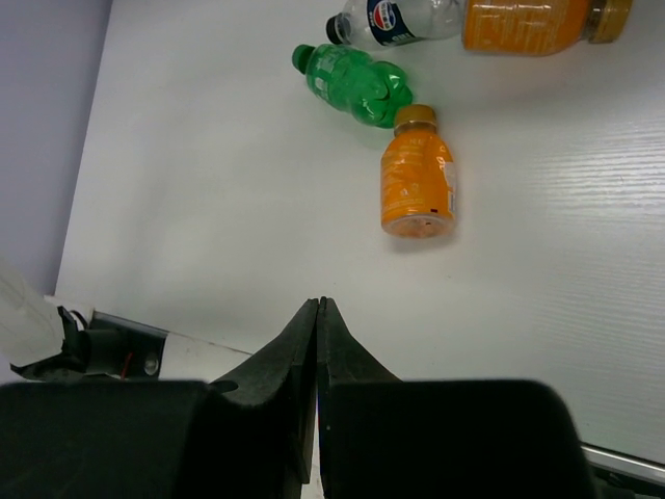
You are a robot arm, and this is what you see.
- How far off is the spot at (303, 192) from the green bottle at (353, 84)?
[A] 337 mm
[B] 86 mm
[C] 214 mm
[D] 136 mm
- D
- Determine the distance from the spot at (531, 336) to the spot at (139, 147).
[A] 650 mm
[B] 1077 mm
- A
- Which one is more in the foreground, the spot at (163, 427) or the spot at (92, 213)?
[A] the spot at (163, 427)
[B] the spot at (92, 213)
- A
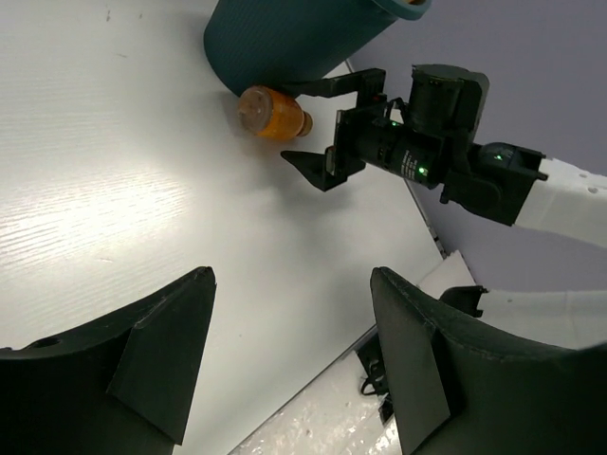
- How far off is the spot at (4, 200) from the orange bottle at (270, 113)?
[A] 570 mm
[B] 290 mm
- B
- Determine the distance from the bin at (285, 38) to the spot at (153, 316).
[A] 267 mm
[B] 424 mm
- B
- Which one is more in the foreground, the spot at (184, 402) or the bin at (285, 38)?
[A] the bin at (285, 38)
[B] the spot at (184, 402)
- B
